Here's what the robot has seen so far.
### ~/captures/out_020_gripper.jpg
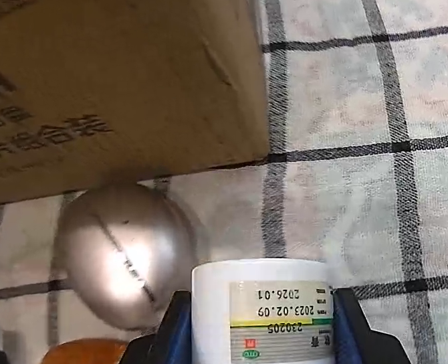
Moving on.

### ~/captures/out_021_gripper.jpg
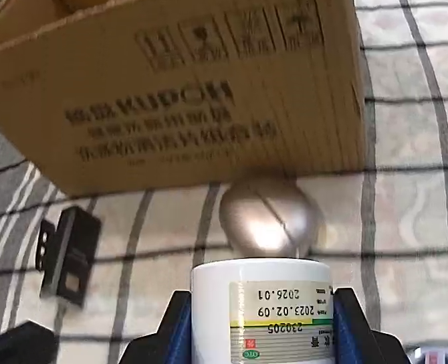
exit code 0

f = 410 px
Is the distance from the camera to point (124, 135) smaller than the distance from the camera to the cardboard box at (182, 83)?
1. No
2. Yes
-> 1.
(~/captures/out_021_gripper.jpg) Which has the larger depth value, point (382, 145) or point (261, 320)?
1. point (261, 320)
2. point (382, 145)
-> 2.
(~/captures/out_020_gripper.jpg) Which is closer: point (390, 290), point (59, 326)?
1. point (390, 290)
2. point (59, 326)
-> 1.
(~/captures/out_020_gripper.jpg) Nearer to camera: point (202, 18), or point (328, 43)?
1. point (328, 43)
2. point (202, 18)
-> 2.
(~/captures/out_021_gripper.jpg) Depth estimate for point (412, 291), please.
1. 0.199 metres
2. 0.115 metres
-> 1.
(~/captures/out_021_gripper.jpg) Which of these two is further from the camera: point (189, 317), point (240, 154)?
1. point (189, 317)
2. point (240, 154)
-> 2.
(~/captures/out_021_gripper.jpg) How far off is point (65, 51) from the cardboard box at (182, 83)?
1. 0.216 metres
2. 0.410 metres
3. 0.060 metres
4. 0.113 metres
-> 3.
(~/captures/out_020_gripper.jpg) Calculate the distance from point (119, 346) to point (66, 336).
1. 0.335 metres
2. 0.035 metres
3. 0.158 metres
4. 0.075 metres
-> 2.
